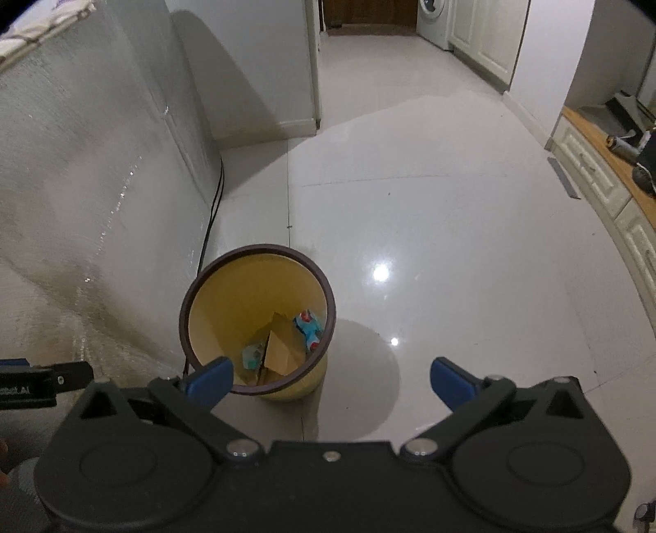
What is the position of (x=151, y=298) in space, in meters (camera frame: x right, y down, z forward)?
(-0.368, 0.029, 0.532)

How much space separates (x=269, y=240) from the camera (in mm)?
851

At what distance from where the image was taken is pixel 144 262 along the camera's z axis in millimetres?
512

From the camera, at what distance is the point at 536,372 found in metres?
0.620

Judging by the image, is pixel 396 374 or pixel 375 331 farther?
pixel 375 331

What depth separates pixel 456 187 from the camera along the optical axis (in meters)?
0.935

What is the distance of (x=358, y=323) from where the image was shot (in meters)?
0.719

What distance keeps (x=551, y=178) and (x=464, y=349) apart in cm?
88.4

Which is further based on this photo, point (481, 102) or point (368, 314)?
point (481, 102)

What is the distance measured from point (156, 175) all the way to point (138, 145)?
0.295 ft

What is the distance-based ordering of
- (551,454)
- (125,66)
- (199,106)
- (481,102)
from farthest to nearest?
1. (481,102)
2. (199,106)
3. (125,66)
4. (551,454)

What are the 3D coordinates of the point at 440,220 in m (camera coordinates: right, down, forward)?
(0.320, -0.192, 0.866)

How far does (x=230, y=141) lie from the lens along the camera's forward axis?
1.056 metres

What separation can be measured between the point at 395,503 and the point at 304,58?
1132 mm

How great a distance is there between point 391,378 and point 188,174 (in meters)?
0.727

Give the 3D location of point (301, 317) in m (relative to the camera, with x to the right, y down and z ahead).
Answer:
(-0.070, 0.071, 0.642)

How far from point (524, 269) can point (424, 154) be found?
1.829 feet

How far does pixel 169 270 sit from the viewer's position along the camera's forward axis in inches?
24.06

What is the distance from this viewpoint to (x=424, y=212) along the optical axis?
0.881m

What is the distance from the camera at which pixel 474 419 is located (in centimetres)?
6.5

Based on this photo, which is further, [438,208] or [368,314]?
[438,208]

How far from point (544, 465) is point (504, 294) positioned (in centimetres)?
80.8

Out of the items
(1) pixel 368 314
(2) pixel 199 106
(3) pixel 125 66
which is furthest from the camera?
(2) pixel 199 106
